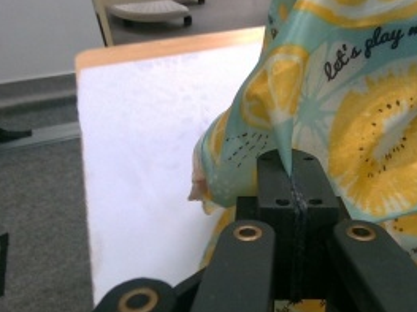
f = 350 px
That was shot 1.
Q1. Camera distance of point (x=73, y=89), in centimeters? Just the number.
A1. 155.5

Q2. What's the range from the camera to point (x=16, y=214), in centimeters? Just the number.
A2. 108.4

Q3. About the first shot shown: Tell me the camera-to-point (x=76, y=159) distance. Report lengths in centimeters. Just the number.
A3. 124.6

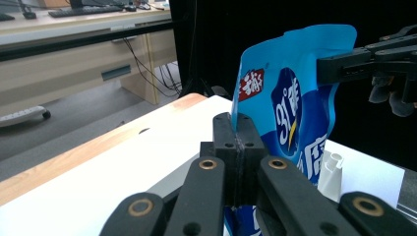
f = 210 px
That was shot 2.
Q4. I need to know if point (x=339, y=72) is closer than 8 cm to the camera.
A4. no

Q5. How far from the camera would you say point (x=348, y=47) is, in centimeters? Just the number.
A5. 17.5

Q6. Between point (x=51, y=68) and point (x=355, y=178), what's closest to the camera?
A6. point (x=355, y=178)

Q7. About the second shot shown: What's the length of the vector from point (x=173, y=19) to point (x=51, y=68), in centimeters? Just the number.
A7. 76.4

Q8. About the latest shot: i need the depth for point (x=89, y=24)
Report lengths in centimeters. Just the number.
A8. 121.6

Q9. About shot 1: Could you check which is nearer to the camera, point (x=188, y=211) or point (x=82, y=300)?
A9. point (x=188, y=211)

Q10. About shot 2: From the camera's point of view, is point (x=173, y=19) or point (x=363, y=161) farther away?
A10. point (x=173, y=19)

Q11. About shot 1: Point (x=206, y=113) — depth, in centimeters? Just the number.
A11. 39.7

